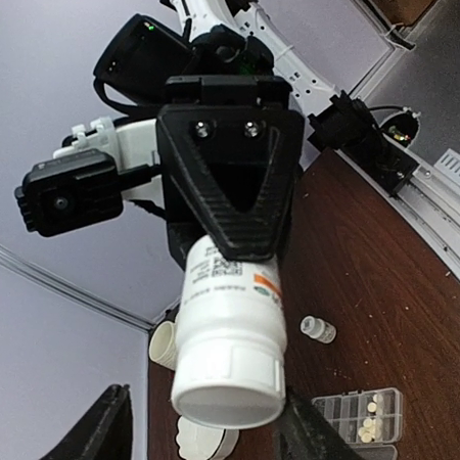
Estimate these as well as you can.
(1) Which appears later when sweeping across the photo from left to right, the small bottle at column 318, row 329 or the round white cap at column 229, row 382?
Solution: the small bottle
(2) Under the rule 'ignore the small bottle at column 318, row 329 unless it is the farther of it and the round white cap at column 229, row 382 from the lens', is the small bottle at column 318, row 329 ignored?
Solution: no
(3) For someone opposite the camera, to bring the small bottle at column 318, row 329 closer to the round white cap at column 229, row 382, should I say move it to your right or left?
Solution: right
